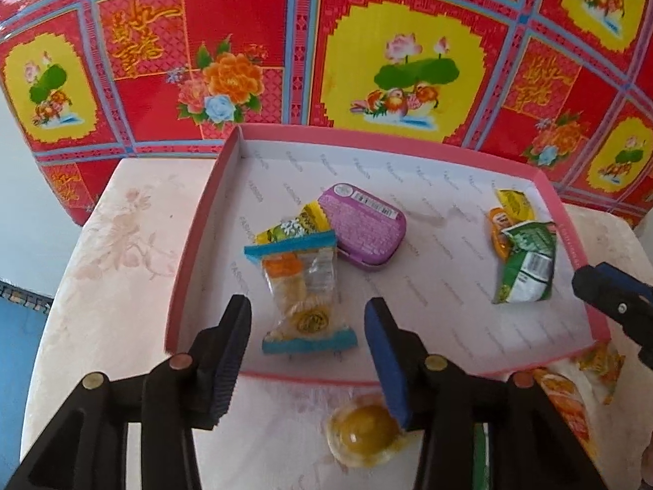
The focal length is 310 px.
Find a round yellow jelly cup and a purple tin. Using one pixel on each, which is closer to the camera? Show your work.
Round yellow jelly cup: pixel (363, 433), depth ~ 11.2 cm
Purple tin: pixel (361, 225), depth ~ 17.9 cm
Compare the depths: 11.2 < 17.9
Answer: round yellow jelly cup
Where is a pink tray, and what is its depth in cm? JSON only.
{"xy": [198, 249], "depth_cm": 16.0}
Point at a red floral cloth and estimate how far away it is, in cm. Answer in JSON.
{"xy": [318, 34], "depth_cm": 16.1}
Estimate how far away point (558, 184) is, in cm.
24.1
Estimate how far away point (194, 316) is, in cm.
14.5
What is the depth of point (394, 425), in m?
0.114
